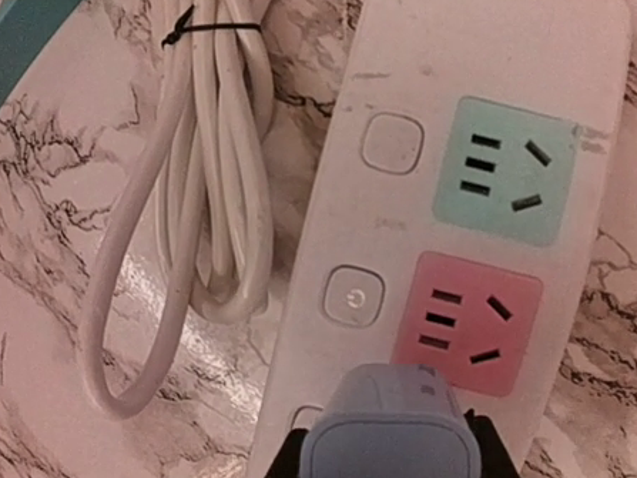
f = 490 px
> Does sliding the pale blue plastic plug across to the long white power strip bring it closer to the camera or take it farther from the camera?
farther
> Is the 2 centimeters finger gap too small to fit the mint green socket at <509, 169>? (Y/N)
Y
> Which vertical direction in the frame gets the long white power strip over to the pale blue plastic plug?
down
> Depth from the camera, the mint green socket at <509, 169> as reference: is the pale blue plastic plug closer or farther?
closer
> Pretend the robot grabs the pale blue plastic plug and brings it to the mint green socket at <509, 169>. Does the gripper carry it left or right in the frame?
right
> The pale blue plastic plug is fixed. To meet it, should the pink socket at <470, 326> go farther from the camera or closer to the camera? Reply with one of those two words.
closer
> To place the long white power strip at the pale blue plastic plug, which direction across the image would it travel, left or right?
left
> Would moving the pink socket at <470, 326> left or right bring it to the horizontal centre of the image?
left
